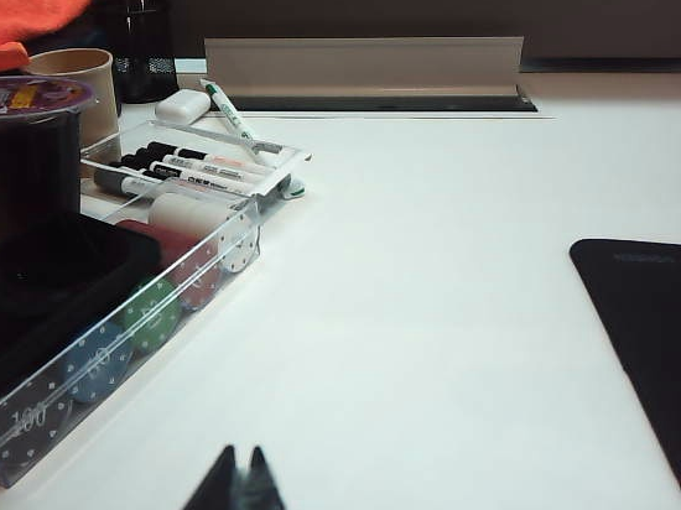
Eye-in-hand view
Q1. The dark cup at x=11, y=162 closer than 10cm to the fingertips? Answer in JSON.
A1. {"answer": false}

